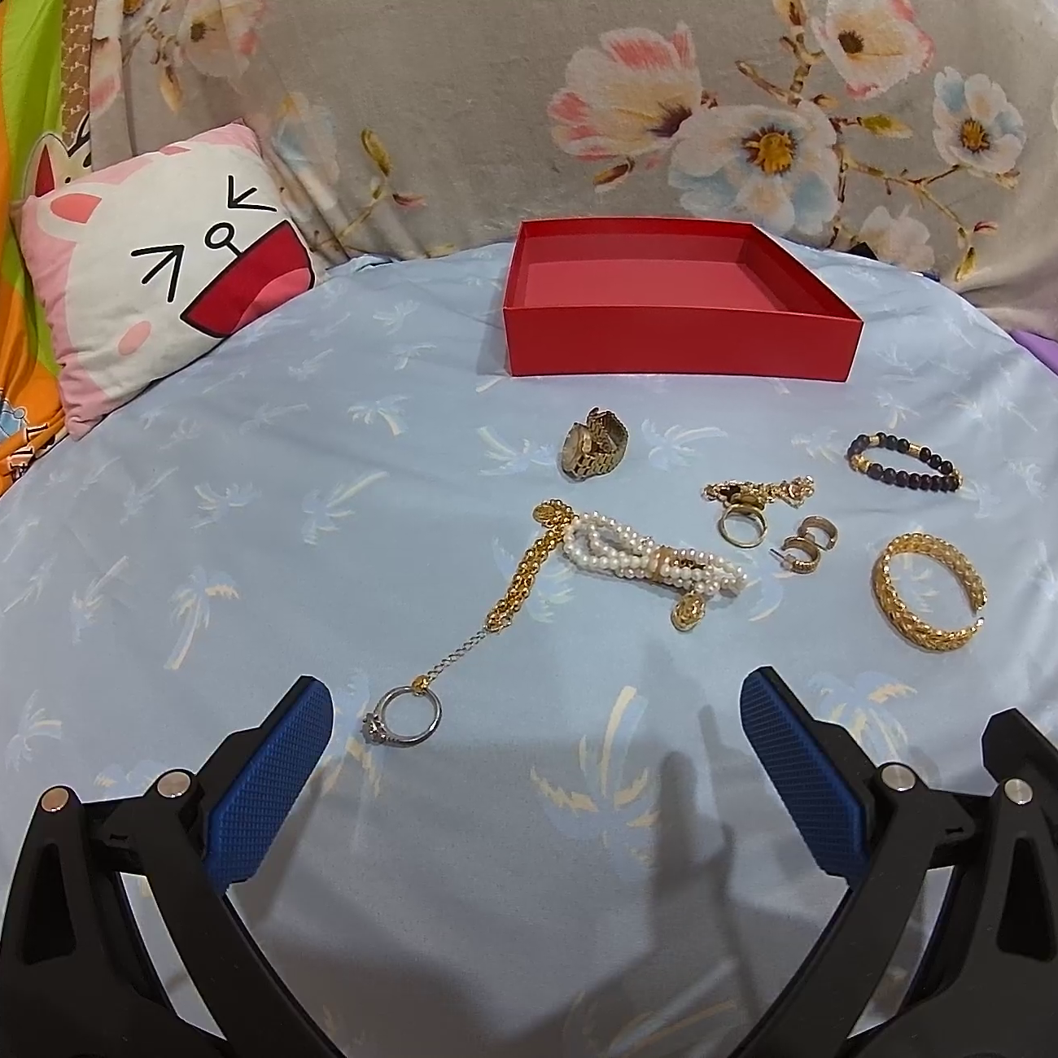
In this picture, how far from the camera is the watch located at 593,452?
About 221mm.
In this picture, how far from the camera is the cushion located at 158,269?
About 358mm.
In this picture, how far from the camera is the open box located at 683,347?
About 289mm.
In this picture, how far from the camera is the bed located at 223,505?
About 233mm.
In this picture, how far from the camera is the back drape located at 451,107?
About 421mm.
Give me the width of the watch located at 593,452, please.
About 28mm.
